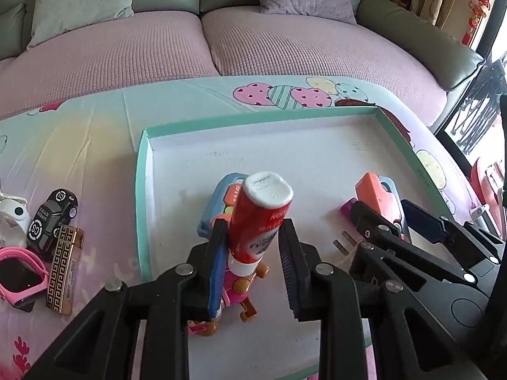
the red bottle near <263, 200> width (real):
2 cm
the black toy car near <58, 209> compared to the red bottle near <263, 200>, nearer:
the red bottle
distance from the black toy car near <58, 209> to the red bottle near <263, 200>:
19 cm
